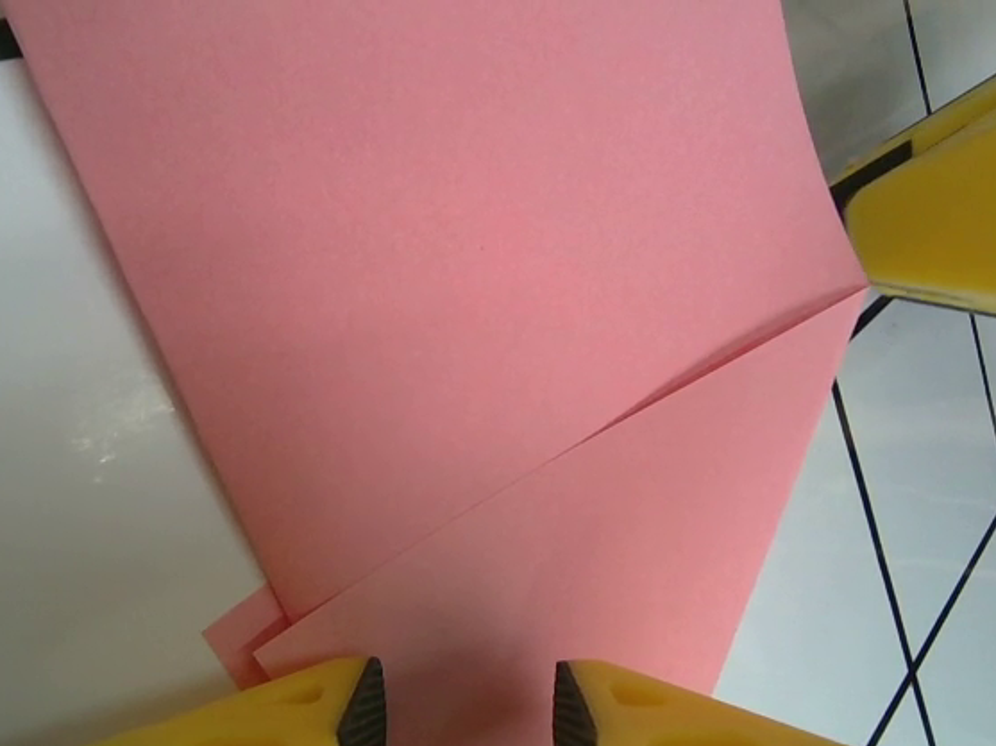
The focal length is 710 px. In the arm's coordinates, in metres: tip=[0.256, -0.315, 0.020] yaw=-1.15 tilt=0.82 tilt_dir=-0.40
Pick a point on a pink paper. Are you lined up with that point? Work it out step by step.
Pink paper: at (624, 555)
Where the gripper would land if lowered straight down: (448, 683)
Error right in the picture ≈ 0.031 m
Error up in the picture ≈ 0.016 m
Picture right, in the arm's axes = (cos(yaw), sin(yaw)) = (cos(-1.15), sin(-1.15)) = (0.408, -0.913)
Picture up, in the arm's axes = (-sin(yaw), cos(yaw)) = (0.913, 0.408)
Move = error right * picture right + error up * picture up = 0.031 * (0.408, -0.913) + 0.016 * (0.913, 0.408) = (0.027, -0.022) m
New position = tip + move = (0.256, -0.315) + (0.027, -0.022) = (0.283, -0.337) m
Length of the move = sqrt(0.027^2 + (-0.022)^2) = 0.035 m
Lined up (within 0.02 m)? 0.035 >= 0.02, so no
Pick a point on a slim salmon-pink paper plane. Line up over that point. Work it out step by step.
Slim salmon-pink paper plane: at (492, 276)
Where the gripper would land if lowered straight down: (448, 683)
Error right in the picture ≈ 0.006 m
Error up in the picture ≈ 0.057 m
Picture right, in the arm's axes = (cos(yaw), sin(yaw)) = (cos(-1.15), sin(-1.15)) = (0.408, -0.913)
Picture up, in the arm's axes = (-sin(yaw), cos(yaw)) = (0.913, 0.408)
Move = error right * picture right + error up * picture up = 0.006 * (0.408, -0.913) + 0.057 * (0.913, 0.408) = (0.054, 0.018) m
New position = tip + move = (0.256, -0.315) + (0.054, 0.018) = (0.310, -0.297) m
Length of the move = sqrt(0.054^2 + 0.018^2) = 0.057 m
Lined up already (within 0.02 m)? 0.057 >= 0.02, so no
